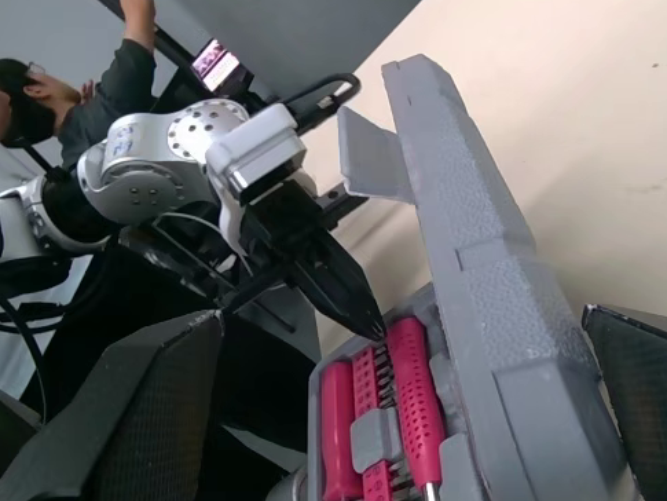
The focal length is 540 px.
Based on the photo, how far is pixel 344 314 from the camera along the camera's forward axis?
27.3 centimetres

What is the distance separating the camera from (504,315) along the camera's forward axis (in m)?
0.103

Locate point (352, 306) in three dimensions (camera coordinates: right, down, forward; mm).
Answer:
(10, 29, 275)

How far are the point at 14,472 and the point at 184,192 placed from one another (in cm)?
32.9

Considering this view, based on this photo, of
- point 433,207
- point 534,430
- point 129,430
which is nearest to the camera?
point 129,430

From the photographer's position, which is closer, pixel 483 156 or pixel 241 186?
pixel 483 156

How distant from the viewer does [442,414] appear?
23.9cm

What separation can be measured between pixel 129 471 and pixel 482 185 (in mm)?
107

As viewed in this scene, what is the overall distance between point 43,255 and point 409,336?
10.78 inches

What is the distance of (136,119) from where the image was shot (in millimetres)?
363

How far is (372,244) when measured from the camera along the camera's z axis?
42.2 cm

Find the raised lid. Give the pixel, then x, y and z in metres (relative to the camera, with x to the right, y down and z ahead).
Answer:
(460, 215), at (0.031, -0.008, 0.135)

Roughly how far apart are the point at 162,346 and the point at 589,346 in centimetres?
8.4

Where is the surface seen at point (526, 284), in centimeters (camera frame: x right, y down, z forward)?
(3.8, 0.7, 10.6)

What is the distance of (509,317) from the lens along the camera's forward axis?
0.102 m

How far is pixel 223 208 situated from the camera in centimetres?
30.5

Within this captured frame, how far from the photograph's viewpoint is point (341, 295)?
277 millimetres

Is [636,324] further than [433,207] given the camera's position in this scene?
No
